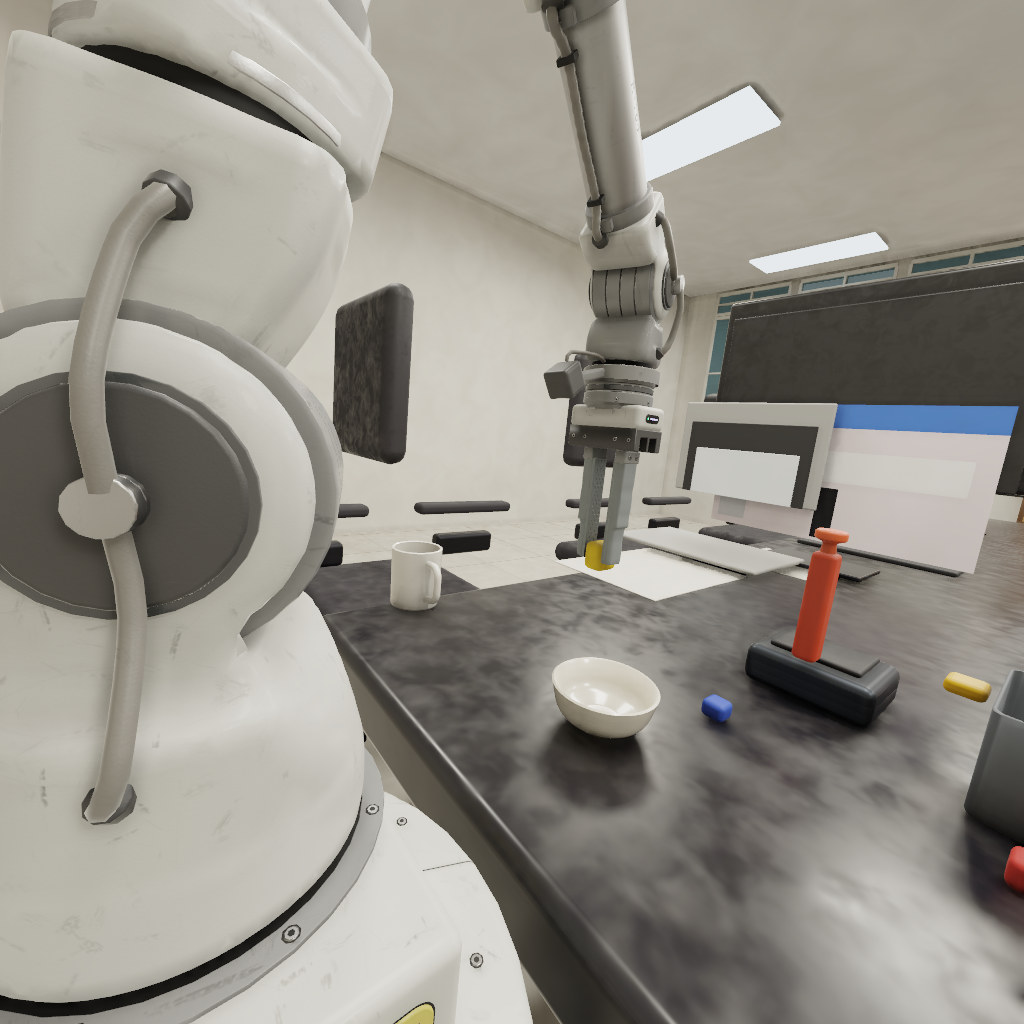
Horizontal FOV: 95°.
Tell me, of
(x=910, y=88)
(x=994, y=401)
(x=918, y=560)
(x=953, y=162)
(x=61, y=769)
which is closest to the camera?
(x=61, y=769)

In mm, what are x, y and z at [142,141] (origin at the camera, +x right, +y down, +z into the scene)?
(-92, -92, 116)

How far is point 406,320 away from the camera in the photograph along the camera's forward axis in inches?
51.86

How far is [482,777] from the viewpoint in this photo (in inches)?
15.53

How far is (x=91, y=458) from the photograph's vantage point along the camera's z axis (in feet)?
0.343

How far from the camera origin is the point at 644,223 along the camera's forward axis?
0.350 meters

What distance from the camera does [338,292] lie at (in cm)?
391.9

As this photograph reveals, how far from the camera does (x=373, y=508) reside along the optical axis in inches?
176.20

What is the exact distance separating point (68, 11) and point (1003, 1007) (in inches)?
22.61

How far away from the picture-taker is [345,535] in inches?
167.43

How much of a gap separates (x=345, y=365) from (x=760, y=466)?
134.3 cm

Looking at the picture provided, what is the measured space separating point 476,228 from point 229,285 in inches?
206.26

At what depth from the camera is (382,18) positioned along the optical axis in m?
2.619

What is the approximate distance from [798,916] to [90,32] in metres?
0.514

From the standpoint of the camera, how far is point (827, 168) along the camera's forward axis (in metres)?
3.582

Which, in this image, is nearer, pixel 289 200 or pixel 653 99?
pixel 289 200

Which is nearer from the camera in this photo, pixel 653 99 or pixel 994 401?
pixel 994 401

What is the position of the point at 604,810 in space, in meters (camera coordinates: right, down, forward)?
(0.074, 0.239, 0.372)

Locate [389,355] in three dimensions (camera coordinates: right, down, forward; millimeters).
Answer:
(-349, -445, 1318)

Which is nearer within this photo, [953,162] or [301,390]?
[301,390]

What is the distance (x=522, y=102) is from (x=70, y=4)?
13.388ft

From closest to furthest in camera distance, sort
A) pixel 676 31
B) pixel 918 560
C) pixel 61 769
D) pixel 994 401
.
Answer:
pixel 61 769 → pixel 994 401 → pixel 918 560 → pixel 676 31

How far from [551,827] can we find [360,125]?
1.389 feet
